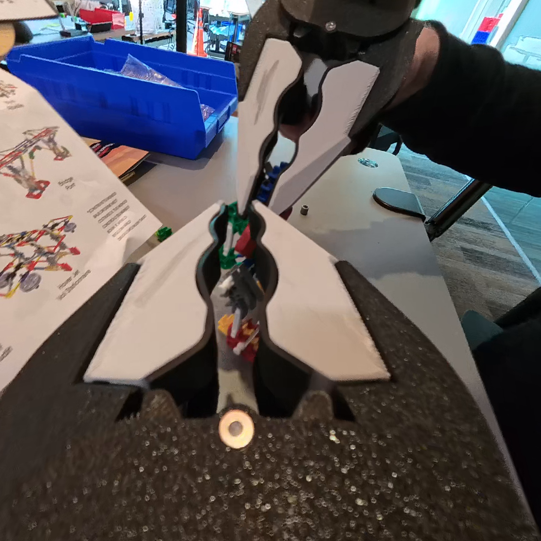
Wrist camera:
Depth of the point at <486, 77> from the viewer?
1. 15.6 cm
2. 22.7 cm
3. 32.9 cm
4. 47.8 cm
2
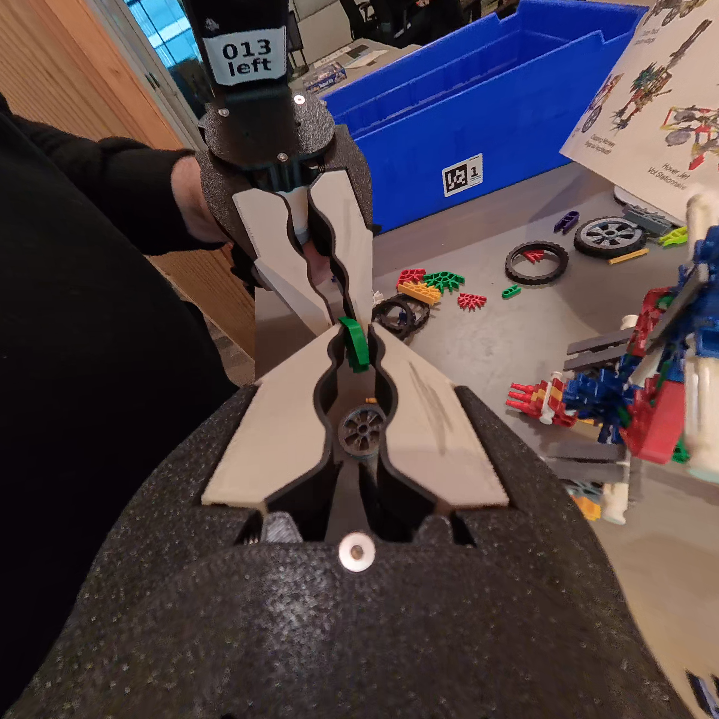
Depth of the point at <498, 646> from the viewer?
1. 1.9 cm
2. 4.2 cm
2
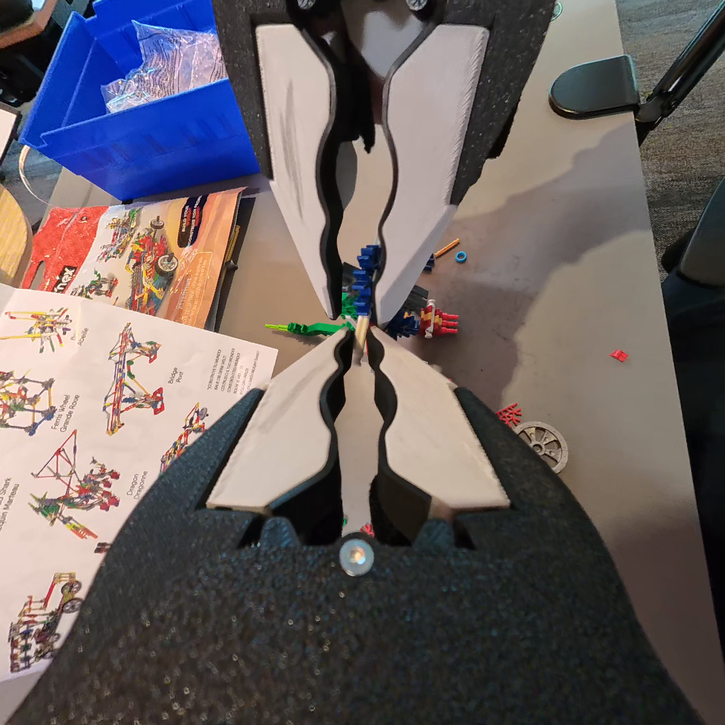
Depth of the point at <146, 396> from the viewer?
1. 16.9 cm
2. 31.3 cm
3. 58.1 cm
1
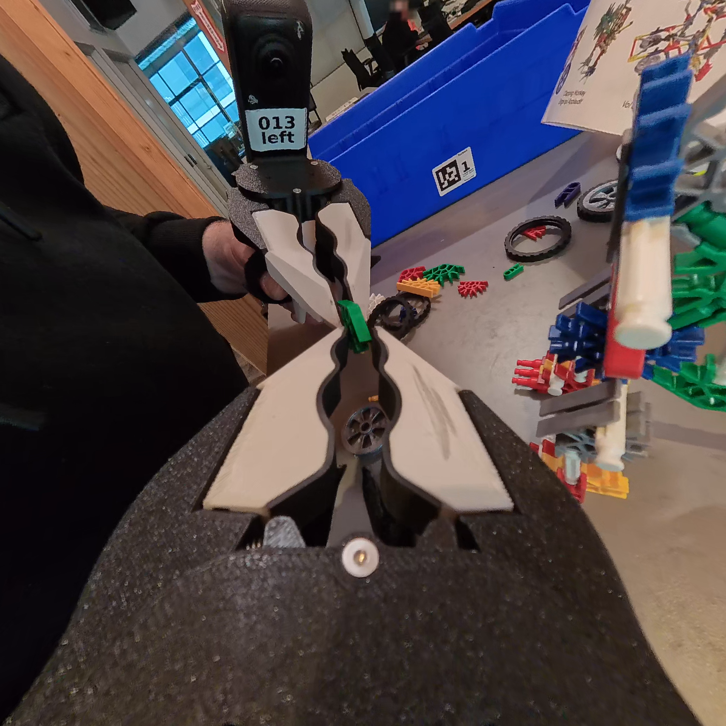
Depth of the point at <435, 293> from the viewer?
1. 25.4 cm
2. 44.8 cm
1
